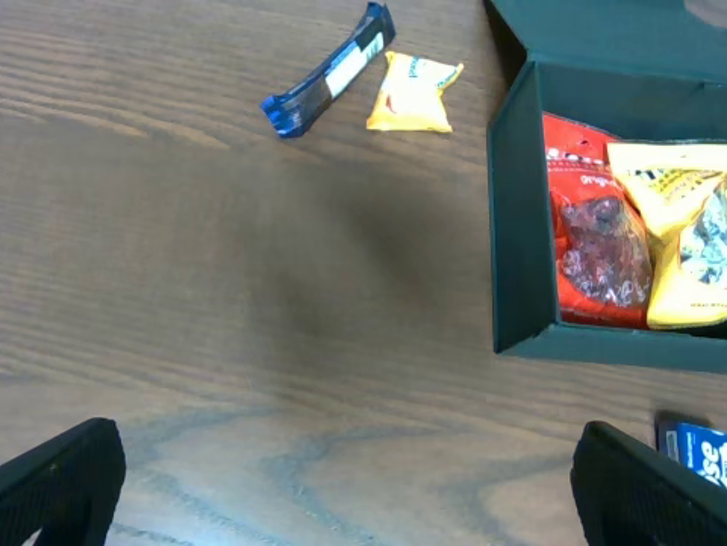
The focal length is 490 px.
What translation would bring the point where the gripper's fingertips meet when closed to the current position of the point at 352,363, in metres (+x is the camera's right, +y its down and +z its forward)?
(-0.003, 0.025, 0.225)

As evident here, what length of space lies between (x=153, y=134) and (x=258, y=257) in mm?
127

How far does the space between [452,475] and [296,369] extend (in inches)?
4.58

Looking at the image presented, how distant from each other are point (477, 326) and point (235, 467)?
0.590ft

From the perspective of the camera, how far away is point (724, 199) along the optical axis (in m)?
0.33

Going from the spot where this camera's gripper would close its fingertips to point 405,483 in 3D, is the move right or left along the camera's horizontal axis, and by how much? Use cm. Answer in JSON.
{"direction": "right", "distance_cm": 3.0}

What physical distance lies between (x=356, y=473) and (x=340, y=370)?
0.06m

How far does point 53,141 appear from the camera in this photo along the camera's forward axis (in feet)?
1.14

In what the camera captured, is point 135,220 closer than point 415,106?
Yes

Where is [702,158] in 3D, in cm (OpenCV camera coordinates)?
(25.2, -8.5, 37.3)

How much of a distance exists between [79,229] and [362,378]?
21.7 centimetres

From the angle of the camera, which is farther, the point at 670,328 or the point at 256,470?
the point at 670,328

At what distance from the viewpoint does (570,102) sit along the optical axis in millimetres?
350

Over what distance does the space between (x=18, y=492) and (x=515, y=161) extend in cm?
32.4

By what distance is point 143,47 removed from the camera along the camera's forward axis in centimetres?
38.6

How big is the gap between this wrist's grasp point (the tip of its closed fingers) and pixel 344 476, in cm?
22.0

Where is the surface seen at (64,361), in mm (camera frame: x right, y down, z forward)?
(-187, 55, 298)

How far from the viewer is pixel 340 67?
364 mm

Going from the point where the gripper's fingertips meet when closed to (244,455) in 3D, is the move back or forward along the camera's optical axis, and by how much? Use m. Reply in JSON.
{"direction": "forward", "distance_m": 0.198}

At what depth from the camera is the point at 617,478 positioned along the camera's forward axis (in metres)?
0.08

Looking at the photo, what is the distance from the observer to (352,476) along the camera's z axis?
0.972ft

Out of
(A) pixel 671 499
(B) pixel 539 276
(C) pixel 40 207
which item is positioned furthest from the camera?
(C) pixel 40 207

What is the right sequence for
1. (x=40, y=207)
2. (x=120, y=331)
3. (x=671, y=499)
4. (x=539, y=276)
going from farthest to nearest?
1. (x=40, y=207)
2. (x=120, y=331)
3. (x=539, y=276)
4. (x=671, y=499)

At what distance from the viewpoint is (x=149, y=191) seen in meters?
0.34

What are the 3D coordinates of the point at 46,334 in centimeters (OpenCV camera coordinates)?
(-20.1, 3.9, 30.2)

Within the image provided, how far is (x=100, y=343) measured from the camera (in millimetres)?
305

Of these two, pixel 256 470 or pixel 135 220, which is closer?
pixel 256 470
